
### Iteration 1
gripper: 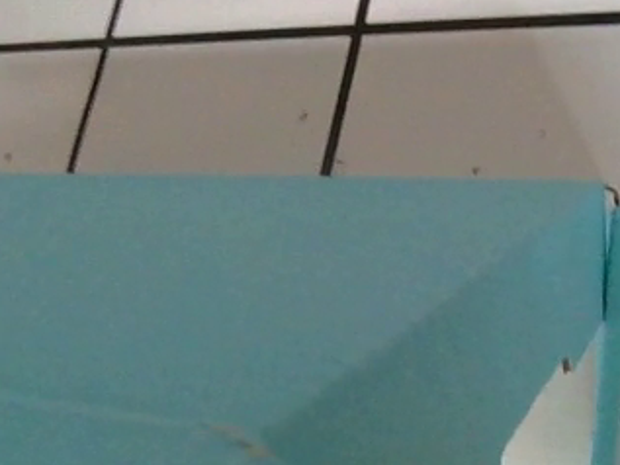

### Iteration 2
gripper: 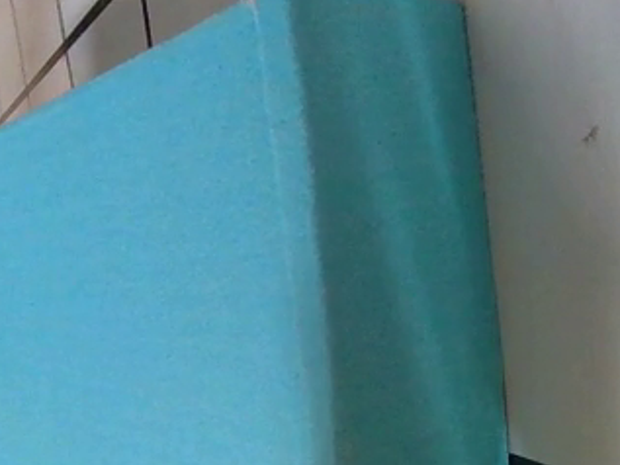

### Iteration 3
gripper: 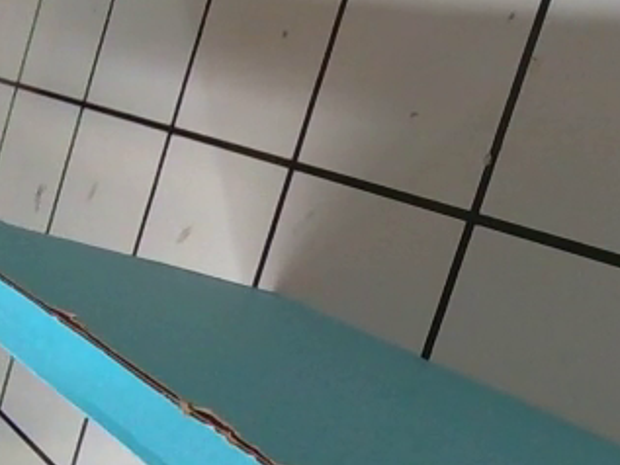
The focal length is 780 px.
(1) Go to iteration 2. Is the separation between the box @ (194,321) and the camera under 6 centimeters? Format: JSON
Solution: {"value": false}
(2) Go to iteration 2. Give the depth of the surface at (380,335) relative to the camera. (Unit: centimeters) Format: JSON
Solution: {"value_cm": 8.4}
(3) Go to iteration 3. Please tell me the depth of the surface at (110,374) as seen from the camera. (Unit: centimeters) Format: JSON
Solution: {"value_cm": 17.6}
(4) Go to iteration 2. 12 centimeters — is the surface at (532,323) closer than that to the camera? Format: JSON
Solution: {"value": true}
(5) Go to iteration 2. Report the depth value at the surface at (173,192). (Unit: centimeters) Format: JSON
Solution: {"value_cm": 10.0}
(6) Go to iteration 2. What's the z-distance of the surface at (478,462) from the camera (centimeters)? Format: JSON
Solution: {"value_cm": 9.2}
